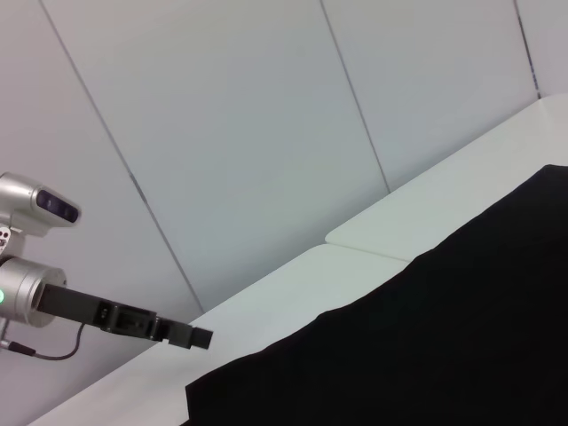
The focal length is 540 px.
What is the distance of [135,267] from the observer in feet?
2.594

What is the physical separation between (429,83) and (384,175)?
179mm

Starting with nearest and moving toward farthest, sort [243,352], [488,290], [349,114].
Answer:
[488,290], [243,352], [349,114]

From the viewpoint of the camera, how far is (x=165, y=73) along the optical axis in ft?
2.505

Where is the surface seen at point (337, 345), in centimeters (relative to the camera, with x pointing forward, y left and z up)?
(54.6, -4.9, -13.3)

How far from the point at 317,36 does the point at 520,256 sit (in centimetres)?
47.5

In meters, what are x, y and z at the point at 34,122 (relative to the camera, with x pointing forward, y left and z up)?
(0.707, 0.332, 0.121)

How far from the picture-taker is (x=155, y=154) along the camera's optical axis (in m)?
0.777

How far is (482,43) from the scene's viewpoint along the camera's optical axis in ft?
3.203

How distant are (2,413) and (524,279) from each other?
0.669 m

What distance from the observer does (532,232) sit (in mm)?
593

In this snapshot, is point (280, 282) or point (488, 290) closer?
point (488, 290)

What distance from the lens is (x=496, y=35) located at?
0.984 metres

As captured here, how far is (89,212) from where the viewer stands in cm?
75.3

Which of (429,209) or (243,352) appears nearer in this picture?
(243,352)

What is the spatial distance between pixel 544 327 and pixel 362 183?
0.510 metres

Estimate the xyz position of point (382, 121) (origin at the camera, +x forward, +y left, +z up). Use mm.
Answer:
(924, -161, 161)

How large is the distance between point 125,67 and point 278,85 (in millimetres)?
227

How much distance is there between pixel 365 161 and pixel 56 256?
1.663ft

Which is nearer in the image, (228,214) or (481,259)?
(481,259)

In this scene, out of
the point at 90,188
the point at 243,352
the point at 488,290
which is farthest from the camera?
the point at 90,188

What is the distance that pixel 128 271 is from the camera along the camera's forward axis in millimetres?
787

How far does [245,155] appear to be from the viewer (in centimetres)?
83.2
